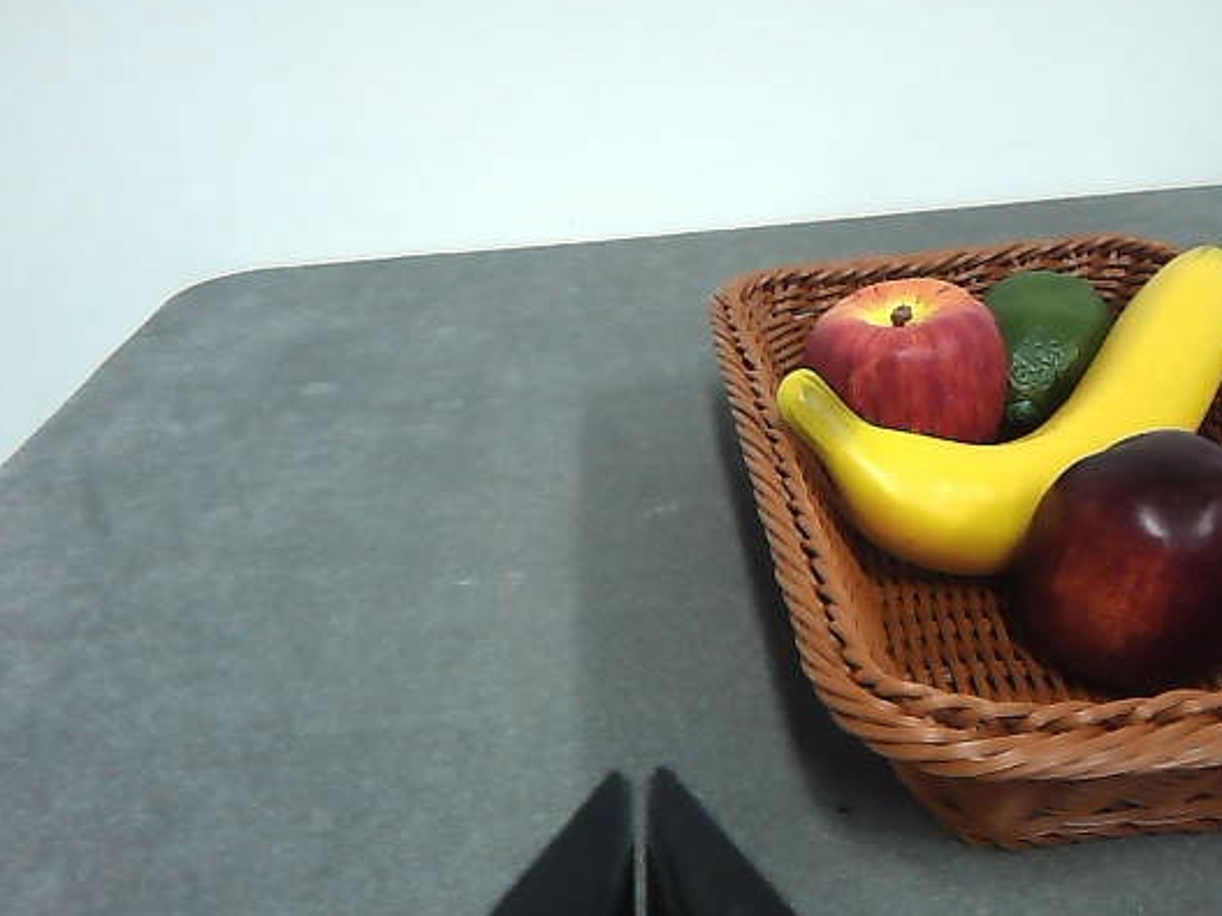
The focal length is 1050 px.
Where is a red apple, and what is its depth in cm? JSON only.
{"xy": [914, 360], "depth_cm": 33.5}
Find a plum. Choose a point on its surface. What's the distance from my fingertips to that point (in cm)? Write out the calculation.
Where the fingertips would meet: at (649, 801), depth: about 12.3 cm
Plum: at (1146, 560), depth: about 26.0 cm
Ahead = object depth - fingertip depth = 26.0 - 12.3 = 13.7 cm
Right of the fingertips: about 12.3 cm
Down from the fingertips: about -2.7 cm
Total distance = sqrt(ahead^2 + right^2 + down^2) = sqrt(13.7^2 + 12.3^2 + (-2.7)^2) = 18.6 cm
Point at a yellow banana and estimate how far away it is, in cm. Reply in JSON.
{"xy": [1042, 434], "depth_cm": 32.5}
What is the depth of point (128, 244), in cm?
69.4
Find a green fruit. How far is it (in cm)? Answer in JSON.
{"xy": [1046, 339], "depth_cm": 38.0}
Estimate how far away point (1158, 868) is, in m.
0.252
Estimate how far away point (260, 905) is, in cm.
26.3
